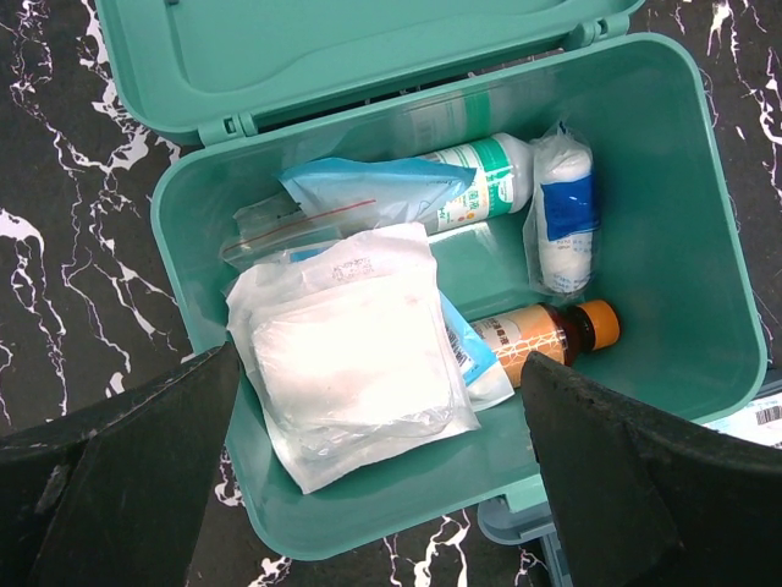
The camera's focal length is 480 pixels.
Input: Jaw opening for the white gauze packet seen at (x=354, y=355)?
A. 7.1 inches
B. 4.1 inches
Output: B.
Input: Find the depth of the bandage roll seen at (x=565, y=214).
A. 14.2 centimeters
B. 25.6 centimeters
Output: B.
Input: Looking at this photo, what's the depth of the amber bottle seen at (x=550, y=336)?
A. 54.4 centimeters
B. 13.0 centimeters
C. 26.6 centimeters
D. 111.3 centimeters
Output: C.
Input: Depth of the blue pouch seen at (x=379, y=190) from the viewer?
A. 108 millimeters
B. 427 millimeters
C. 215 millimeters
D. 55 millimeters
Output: C.
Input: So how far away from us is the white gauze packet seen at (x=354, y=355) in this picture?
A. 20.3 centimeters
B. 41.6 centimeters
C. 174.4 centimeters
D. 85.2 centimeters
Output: A.
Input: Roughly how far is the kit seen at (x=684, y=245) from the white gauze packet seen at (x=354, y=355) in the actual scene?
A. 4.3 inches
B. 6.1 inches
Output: B.
